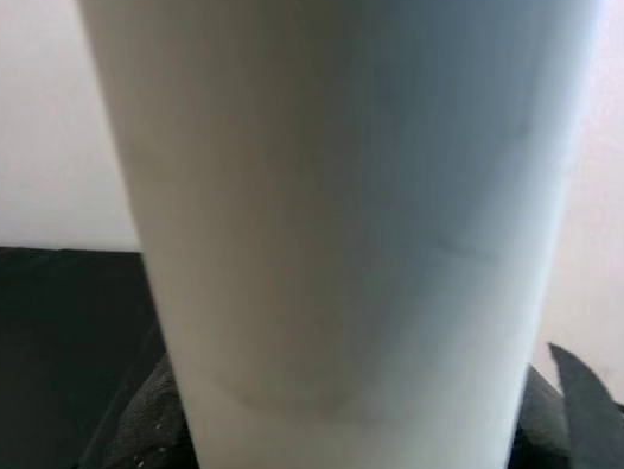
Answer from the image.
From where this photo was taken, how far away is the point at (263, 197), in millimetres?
roughly 44mm
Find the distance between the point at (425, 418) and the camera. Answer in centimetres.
roughly 5.6cm
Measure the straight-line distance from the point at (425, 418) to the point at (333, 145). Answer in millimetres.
roughly 34mm
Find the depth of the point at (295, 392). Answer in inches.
roughly 2.1in
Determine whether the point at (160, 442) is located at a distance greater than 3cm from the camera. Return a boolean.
true
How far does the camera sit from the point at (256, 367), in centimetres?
roughly 5.3cm
